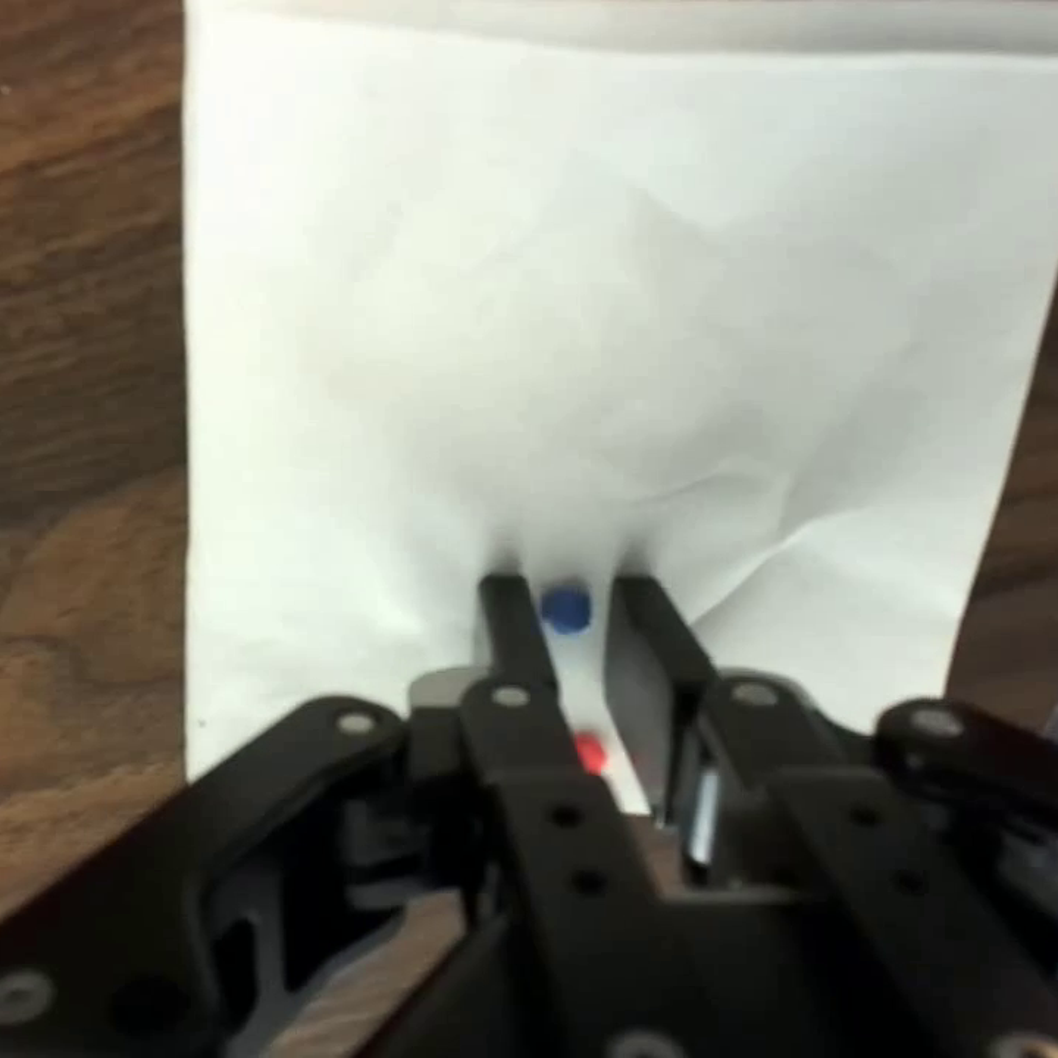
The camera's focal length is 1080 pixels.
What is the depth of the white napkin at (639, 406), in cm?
15.9
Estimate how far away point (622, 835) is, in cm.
9.4
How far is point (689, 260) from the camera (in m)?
0.15
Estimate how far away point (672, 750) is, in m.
0.14
